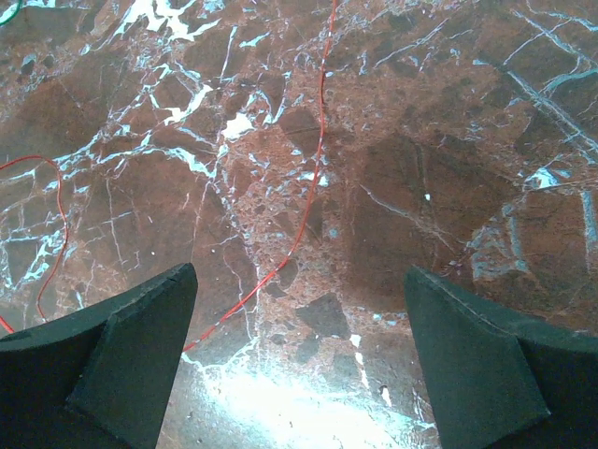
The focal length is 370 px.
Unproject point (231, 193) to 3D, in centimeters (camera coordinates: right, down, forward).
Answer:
(-4.4, -2.1, 23.0)

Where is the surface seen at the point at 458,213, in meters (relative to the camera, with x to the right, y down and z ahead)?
(0.078, -0.007, 0.181)

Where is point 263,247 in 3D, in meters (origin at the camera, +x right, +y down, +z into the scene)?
(-0.023, 0.012, 0.219)

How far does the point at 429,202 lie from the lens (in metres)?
0.187

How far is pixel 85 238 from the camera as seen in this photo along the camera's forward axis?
27.4 cm

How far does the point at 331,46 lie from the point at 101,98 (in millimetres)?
185

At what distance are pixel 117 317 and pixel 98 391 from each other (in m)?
0.017

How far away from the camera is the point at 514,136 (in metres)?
0.175

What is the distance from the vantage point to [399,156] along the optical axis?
0.637ft

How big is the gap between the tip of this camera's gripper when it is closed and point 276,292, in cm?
6.8

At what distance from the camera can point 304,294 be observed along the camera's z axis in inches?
8.13

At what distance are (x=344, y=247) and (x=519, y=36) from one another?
0.445ft

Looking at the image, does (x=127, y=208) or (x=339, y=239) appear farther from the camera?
(x=127, y=208)

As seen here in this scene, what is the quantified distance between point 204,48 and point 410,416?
0.257m

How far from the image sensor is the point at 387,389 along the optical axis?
185 mm

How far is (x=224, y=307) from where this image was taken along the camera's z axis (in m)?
0.224

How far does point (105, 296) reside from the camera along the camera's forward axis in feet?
0.855

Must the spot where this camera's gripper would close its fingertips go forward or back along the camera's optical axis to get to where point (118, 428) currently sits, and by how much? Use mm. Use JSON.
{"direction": "back", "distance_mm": 62}

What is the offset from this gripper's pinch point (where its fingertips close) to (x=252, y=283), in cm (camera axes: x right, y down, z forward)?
(-2.3, 1.6, 7.0)

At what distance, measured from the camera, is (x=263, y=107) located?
228 mm

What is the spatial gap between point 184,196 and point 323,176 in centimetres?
9.7

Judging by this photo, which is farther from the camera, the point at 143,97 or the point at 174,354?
the point at 143,97

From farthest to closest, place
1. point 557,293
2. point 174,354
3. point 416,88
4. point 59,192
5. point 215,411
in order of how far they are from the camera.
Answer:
point 59,192
point 215,411
point 416,88
point 557,293
point 174,354

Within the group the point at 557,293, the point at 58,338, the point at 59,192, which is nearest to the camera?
the point at 58,338

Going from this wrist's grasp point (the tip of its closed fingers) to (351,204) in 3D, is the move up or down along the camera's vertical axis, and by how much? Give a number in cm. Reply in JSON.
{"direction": "up", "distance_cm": 3.0}

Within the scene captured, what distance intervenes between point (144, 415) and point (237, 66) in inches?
8.20
